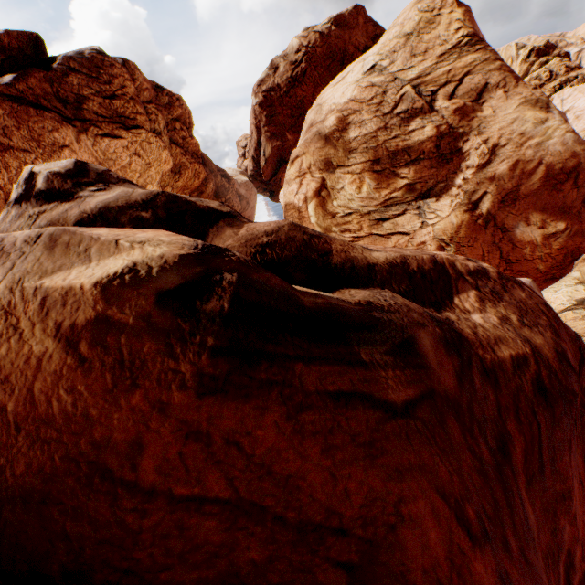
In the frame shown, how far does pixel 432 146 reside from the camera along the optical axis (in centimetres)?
2302

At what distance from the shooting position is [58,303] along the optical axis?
243 cm

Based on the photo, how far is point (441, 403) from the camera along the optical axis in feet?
12.7

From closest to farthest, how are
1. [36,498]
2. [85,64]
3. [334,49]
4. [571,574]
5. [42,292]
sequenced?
[36,498], [42,292], [571,574], [85,64], [334,49]

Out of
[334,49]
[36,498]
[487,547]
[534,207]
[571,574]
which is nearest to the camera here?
[36,498]

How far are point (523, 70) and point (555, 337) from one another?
82.4 m

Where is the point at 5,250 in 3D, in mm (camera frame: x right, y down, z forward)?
(-2749, -398, 2797)

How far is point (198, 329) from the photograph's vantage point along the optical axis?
2.29 meters

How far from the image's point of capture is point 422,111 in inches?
942

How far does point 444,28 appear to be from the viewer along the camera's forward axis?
25891 millimetres

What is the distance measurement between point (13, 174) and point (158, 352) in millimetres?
25615

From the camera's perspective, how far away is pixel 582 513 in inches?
205

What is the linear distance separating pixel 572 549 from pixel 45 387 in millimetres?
7427

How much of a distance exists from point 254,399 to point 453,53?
3441 cm

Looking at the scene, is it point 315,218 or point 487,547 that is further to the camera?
point 315,218

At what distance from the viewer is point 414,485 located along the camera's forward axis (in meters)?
2.62

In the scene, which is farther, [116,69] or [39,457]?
[116,69]

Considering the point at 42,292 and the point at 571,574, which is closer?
the point at 42,292

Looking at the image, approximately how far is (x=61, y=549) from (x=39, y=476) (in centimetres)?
53

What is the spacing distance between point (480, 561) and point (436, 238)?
23218mm

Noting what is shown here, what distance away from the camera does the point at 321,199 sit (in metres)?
27.0

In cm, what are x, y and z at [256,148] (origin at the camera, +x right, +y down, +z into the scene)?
(-596, -2378, 4831)

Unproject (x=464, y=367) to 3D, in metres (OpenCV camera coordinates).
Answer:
(2.67, 1.17, 4.53)
